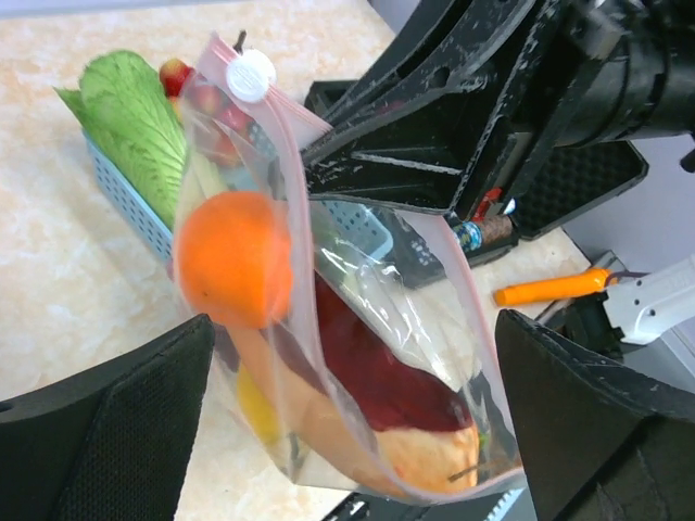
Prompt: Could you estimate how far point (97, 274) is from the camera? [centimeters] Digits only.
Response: 48.8

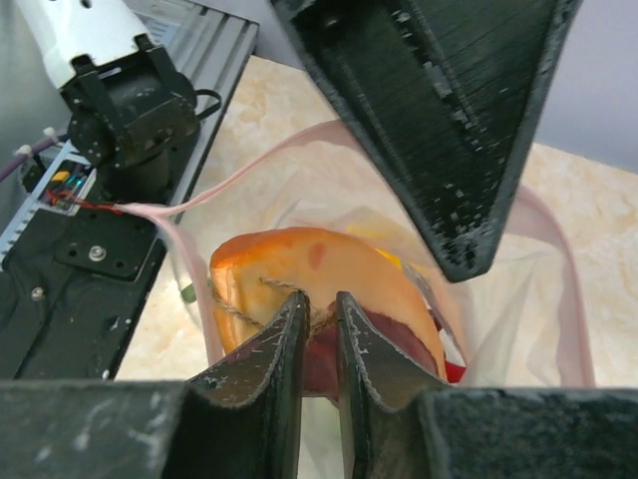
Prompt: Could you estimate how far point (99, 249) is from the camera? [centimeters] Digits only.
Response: 38.0

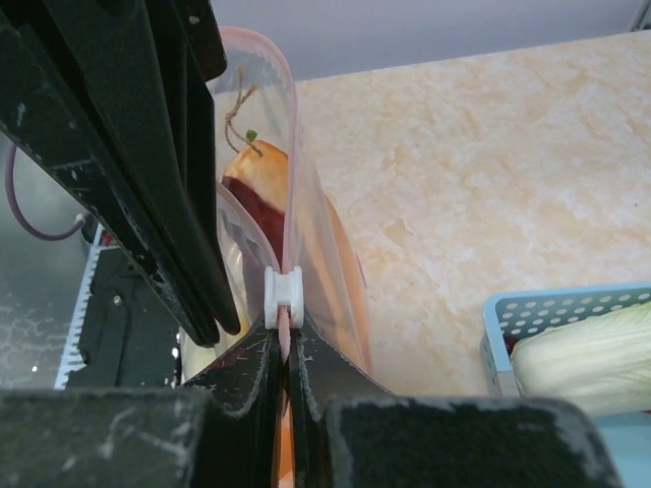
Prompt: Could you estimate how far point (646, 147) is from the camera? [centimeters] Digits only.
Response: 56.1

